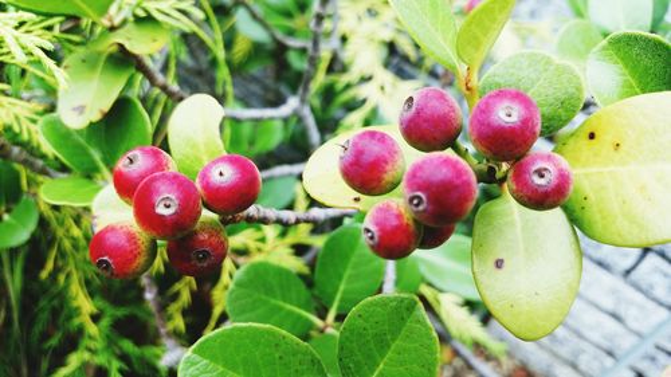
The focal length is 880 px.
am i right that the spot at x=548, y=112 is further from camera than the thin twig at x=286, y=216 No.
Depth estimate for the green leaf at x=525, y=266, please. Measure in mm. 119 millimetres.
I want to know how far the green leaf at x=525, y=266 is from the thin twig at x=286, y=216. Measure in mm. 44 millimetres.
